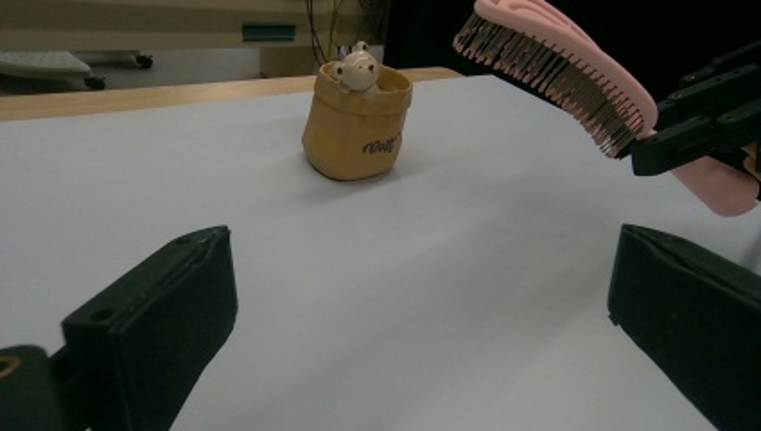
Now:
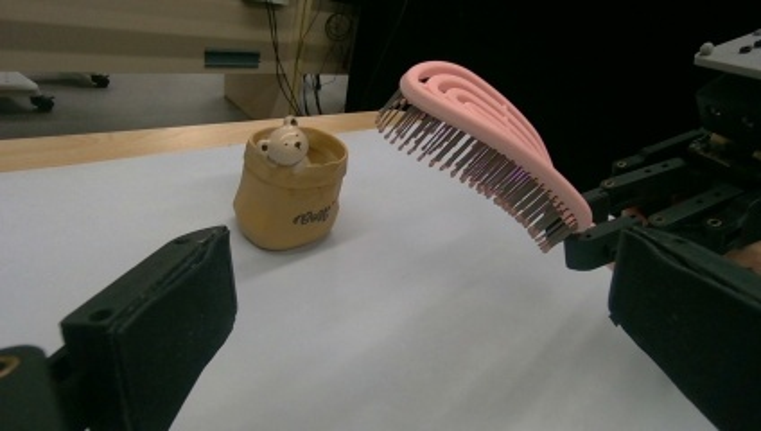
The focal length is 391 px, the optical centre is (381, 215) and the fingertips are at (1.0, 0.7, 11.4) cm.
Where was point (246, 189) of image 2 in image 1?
[317, 120]
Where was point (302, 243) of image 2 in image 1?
[368, 174]
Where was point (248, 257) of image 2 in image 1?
[317, 186]
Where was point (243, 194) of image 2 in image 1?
[312, 127]
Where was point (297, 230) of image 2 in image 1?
[365, 159]
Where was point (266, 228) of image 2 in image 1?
[336, 157]
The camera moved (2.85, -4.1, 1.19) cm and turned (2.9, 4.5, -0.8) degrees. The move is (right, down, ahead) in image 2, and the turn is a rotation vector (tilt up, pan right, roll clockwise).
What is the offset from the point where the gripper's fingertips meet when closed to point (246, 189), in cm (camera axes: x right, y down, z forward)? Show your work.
Match in image 1: (317, 120)
Lens distortion: small
Without the rotation = (317, 120) rotated by (-2.9, -4.5, 0.8) degrees = (287, 138)
Shift in y = 138 - 189 = -51 px
Pixels from centre = 138 - 215 = -77 px
Depth = (focal length * move down - pixels from centre * move ahead) / shift = (391 * (-4.1) - (-77) * 1.19) / (-51) = (-1603.1 - (-91.63)) / (-51) = -1511.47 / (-51) = 29.6 cm
Right of the camera = (x - centre x) * depth / focal length = (246 - 381) * 29.6 / 391 = -10.2 cm
Down from the camera = (y - centre y) * depth / focal length = (189 - 215) * 29.6 / 391 = -2.0 cm
From the fingertips = (right, down, depth) - fingertips = (-10.2, -2.0, 29.6) - (1.0, 0.7, 11.4) = (-11.2, -2.7, 18.2) cm
Between the fingers? no
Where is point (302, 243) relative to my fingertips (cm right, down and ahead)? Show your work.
Match in image 1: (368, 174)
Lens distortion: small
Without the rotation = (368, 174) rotated by (-2.9, -4.5, 0.8) degrees = (338, 193)
Shift in y = 193 - 243 = -50 px
Pixels from centre = 193 - 215 = -22 px
Depth = (focal length * move down - pixels from centre * move ahead) / shift = (391 * (-4.1) - (-22) * 1.19) / (-50) = (-1603.1 - (-26.18)) / (-50) = -1576.92 / (-50) = 31.5 cm
Right of the camera = (x - centre x) * depth / focal length = (302 - 381) * 31.5 / 391 = -6.4 cm
Down from the camera = (y - centre y) * depth / focal length = (243 - 215) * 31.5 / 391 = 2.3 cm
From the fingertips = (right, down, depth) - fingertips = (-6.4, 2.3, 31.5) - (1.0, 0.7, 11.4) = (-7.4, 1.6, 20.1) cm
Between the fingers? no
